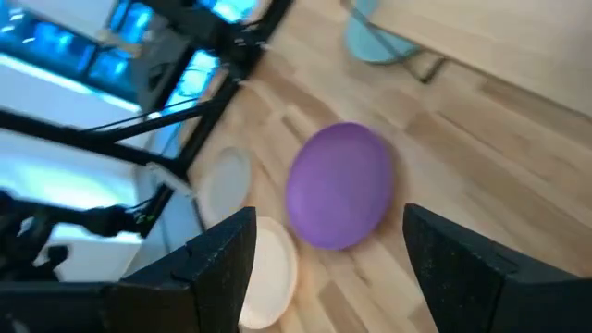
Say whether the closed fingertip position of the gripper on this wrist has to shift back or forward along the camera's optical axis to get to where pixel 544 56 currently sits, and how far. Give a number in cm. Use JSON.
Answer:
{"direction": "forward", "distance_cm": 9.1}

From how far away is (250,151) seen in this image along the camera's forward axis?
67.6 cm

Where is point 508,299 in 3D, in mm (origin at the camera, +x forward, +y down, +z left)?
(59, 26, -41)

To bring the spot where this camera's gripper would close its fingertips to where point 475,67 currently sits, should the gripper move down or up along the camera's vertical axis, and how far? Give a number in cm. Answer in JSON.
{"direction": "up", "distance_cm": 9.6}

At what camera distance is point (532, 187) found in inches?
12.06

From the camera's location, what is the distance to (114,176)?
3229mm

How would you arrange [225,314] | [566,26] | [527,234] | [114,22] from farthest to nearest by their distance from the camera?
1. [114,22]
2. [527,234]
3. [566,26]
4. [225,314]

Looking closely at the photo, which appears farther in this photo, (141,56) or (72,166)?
(72,166)

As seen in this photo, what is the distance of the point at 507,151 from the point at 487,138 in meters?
0.027

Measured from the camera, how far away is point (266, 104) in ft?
2.220

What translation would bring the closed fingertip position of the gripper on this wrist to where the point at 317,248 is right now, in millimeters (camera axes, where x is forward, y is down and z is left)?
(364, 109, -14)

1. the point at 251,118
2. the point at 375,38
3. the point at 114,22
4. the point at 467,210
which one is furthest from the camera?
the point at 114,22

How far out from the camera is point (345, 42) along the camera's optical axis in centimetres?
55.5

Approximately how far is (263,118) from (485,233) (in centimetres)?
48.7

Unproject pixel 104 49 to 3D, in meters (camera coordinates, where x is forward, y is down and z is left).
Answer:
(2.948, -1.172, 1.956)

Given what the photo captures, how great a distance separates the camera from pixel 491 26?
0.752 ft

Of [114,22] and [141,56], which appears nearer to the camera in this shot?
[141,56]

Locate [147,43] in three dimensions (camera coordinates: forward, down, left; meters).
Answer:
(1.270, -0.527, 0.659)

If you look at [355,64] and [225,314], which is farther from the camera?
[355,64]

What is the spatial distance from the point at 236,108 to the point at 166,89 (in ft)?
1.397

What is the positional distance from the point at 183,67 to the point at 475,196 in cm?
99.3

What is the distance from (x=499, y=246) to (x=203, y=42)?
716 mm

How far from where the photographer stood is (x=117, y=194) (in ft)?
10.111

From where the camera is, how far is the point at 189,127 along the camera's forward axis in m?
0.876

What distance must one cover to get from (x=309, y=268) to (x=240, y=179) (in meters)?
0.276

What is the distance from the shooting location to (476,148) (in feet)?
1.155

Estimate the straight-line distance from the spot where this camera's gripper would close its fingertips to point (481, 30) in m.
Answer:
0.221
